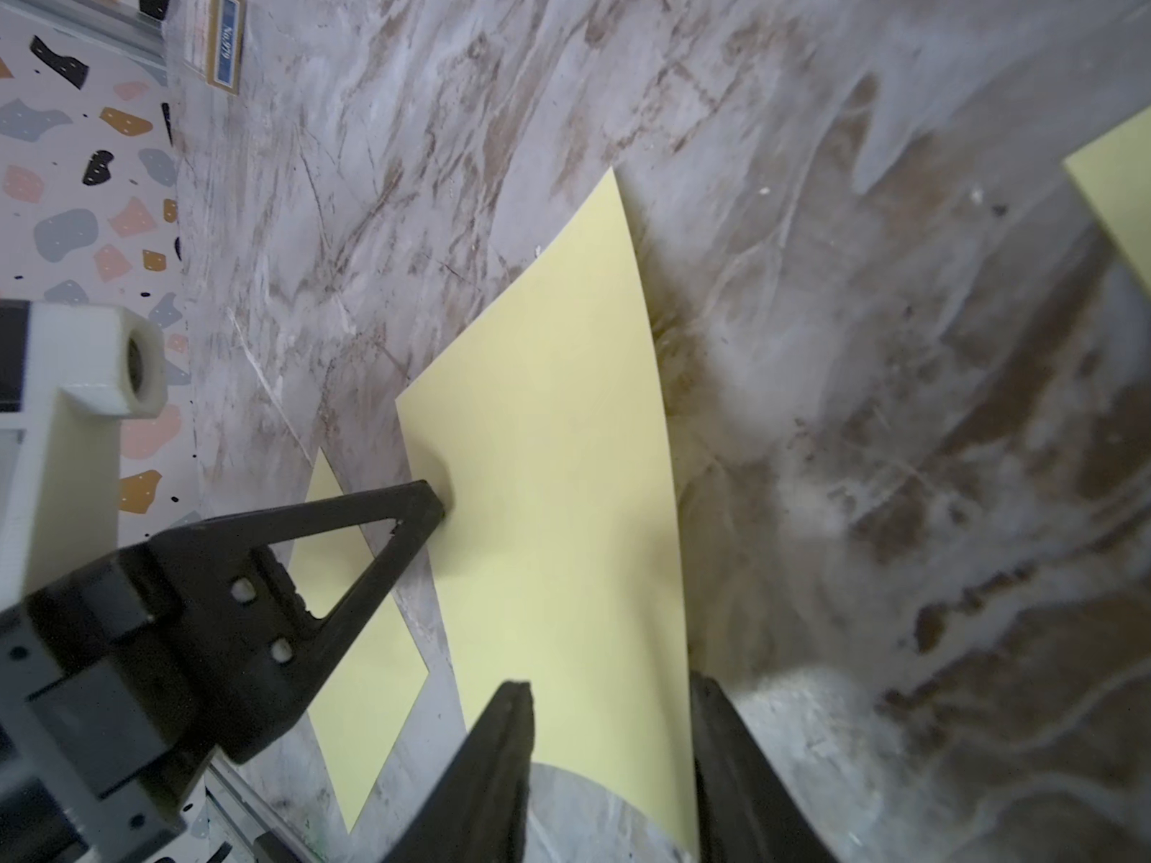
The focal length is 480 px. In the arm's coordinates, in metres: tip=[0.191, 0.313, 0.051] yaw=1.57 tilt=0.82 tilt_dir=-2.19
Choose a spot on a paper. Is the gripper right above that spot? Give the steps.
Paper: at (535, 426)
Going straight down, the gripper lands at: (709, 640)
Offset right in the image ≈ -0.062 m
Offset up in the image ≈ 0.049 m
Image right, in the arm's axes = (cos(yaw), sin(yaw)) = (cos(1.57), sin(1.57)) = (0.001, 1.000)
Image up, in the arm's axes = (-sin(yaw), cos(yaw)) = (-1.000, 0.001)
Move = offset right × image right + offset up × image up = -0.062 × (0.001, 1.000) + 0.049 × (-1.000, 0.001) = (-0.049, -0.062) m
Target = tip + move = (0.191, 0.313) + (-0.049, -0.062) = (0.142, 0.251) m
Distance to move = √((-0.049)² + (-0.062)²) = 0.079 m
Lined up (within 0.02 m)? 0.079 ≥ 0.02, so no
